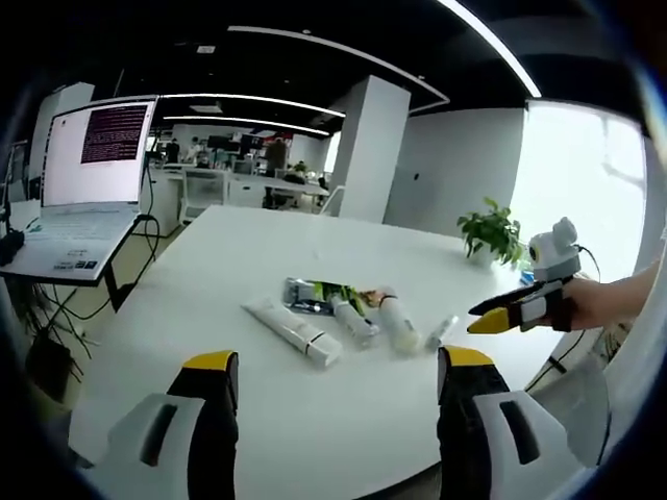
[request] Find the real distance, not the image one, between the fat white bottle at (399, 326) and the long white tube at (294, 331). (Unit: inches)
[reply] 7.0 in
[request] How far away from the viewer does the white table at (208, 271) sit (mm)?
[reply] 444 mm
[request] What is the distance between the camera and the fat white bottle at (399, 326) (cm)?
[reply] 35.7 cm
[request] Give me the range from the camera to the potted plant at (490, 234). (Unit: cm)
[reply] 89.0 cm
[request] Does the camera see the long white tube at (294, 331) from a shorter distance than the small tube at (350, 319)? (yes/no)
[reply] yes
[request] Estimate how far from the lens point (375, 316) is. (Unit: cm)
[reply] 43.1 cm
